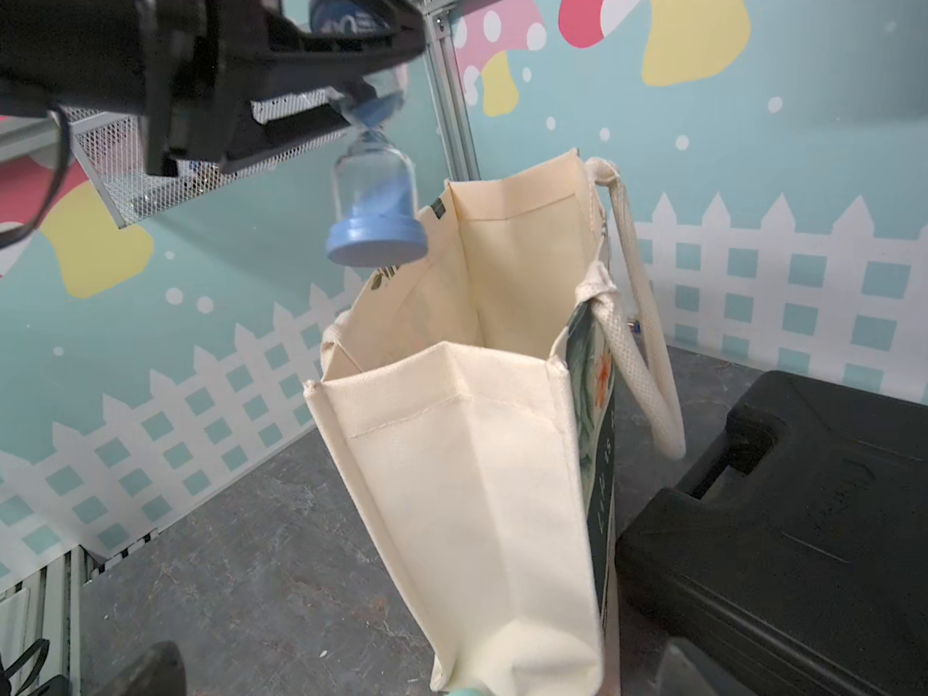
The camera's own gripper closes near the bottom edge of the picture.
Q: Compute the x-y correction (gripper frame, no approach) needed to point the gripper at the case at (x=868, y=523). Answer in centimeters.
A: right by 24.9 cm; down by 9.2 cm
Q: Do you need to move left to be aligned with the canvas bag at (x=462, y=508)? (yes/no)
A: no
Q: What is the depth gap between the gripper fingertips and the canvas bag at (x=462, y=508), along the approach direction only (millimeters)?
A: 153 mm
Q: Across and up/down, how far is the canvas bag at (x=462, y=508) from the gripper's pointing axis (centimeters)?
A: right by 1.9 cm; down by 8.0 cm
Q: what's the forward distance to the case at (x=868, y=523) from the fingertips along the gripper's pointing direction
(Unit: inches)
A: 6.2 in
